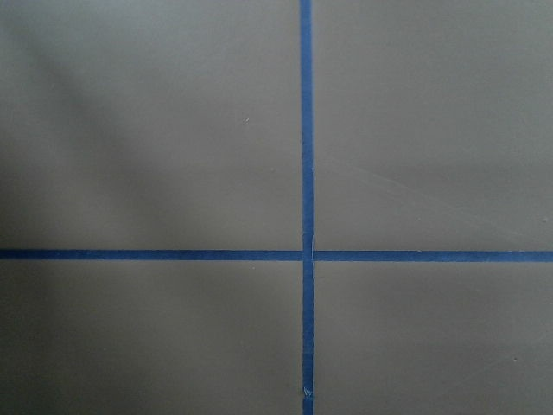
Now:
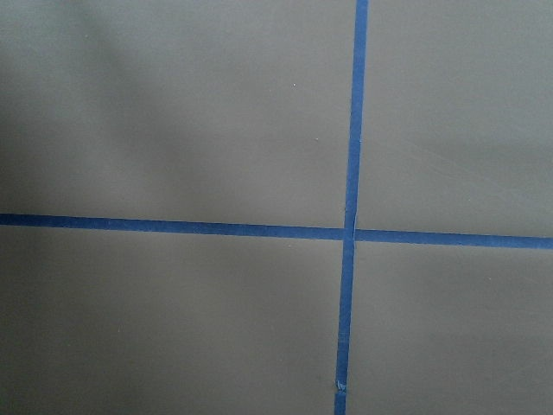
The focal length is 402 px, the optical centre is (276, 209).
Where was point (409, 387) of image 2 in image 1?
[370, 391]
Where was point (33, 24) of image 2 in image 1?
[5, 77]
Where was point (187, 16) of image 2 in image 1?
[144, 61]
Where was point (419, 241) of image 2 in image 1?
[373, 259]
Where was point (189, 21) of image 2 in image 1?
[146, 65]
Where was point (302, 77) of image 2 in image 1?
[255, 111]
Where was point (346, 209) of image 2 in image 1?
[303, 233]
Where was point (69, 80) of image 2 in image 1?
[42, 127]
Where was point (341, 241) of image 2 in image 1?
[301, 262]
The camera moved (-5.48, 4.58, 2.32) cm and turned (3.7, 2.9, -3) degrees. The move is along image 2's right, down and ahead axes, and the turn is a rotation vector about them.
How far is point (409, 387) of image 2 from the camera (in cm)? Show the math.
In image 1: (370, 391)
Lens distortion: small
Corrected for the turn = (370, 391) rotated by (-3.7, -2.9, 3) degrees = (341, 426)
Parallax in x = 341 - 409 = -68 px
Pixels from centre = 341 - 276 = 65 px
Depth = (focal length · move right - pixels from centre · move ahead) / parallax = (402 · (-5.48) - 65 · 2.32) / (-68) = (-2202.96 - 150.8) / (-68) = -2353.76 / (-68) = 34.6 cm
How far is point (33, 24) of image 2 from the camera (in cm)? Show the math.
In image 1: (5, 77)
Lens distortion: small
Corrected for the turn = (5, 77) rotated by (-3.7, -2.9, 3) degrees = (-13, 86)
Parallax in y = 86 - 24 = 62 px
Pixels from centre = 86 - 209 = -123 px
Depth = (focal length · move down - pixels from centre · move ahead) / parallax = (402 · 4.58 - (-123) · 2.32) / 62 = (1841.16 - (-285.36)) / 62 = 2126.52 / 62 = 34.3 cm
